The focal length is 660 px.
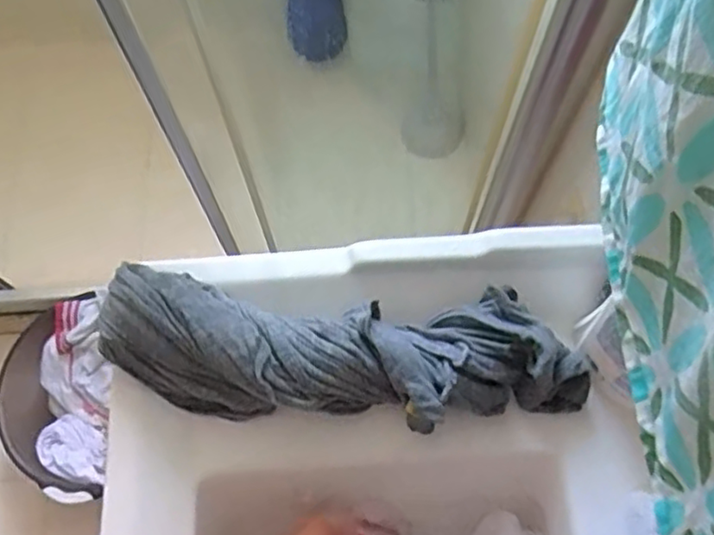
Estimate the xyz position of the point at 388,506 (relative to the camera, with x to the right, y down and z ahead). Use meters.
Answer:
(0.026, 0.199, 0.552)

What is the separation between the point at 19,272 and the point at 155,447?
135.5 cm

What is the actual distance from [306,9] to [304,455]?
3.989 ft

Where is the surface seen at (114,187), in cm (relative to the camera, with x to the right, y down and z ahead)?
(-63.6, -20.9, 173.4)

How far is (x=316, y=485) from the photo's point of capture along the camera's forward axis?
528 mm

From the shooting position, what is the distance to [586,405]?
50.6cm

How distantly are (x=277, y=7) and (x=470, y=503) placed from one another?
3.966ft

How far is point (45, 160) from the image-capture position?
171.5 cm

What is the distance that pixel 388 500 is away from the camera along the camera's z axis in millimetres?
549

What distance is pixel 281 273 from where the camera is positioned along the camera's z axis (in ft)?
1.781

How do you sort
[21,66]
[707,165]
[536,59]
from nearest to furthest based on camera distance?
[707,165] → [536,59] → [21,66]

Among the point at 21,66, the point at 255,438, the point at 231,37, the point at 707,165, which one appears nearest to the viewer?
the point at 707,165

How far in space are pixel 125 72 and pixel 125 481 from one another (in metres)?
1.347

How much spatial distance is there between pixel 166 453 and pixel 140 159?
1359 millimetres

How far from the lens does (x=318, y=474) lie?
0.524 meters

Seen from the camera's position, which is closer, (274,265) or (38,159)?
(274,265)

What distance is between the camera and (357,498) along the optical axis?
0.542 meters

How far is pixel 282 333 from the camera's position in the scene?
485 mm

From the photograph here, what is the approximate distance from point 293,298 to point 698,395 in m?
0.362

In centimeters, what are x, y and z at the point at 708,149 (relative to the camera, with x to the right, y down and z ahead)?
(11.4, -3.8, 21.4)

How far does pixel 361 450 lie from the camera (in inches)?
20.47

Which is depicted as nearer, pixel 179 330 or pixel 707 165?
pixel 707 165

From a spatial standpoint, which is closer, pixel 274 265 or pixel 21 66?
pixel 274 265
